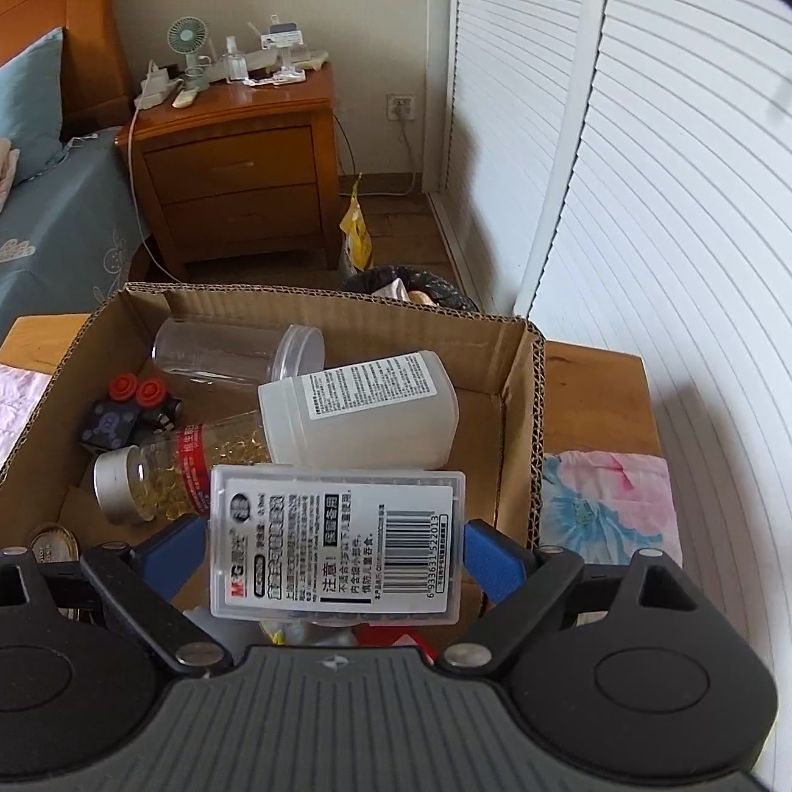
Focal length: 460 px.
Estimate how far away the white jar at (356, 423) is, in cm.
19.6
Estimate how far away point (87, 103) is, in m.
0.80
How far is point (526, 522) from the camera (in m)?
0.16
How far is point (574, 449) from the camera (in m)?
0.25
